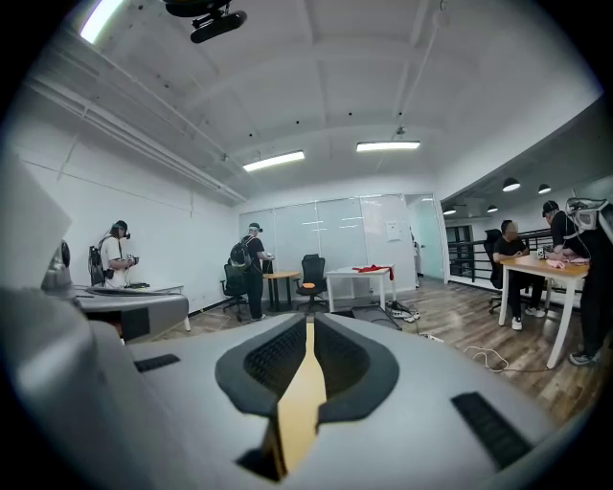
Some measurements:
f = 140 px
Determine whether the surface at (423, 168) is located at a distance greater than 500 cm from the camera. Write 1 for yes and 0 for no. 0
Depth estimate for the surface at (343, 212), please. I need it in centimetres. 331.1 cm
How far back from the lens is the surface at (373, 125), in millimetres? 2313 mm
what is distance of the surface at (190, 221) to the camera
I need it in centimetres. 243.1 cm
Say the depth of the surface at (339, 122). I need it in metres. 2.397 m
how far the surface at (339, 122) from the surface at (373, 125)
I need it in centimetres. 68.0 cm
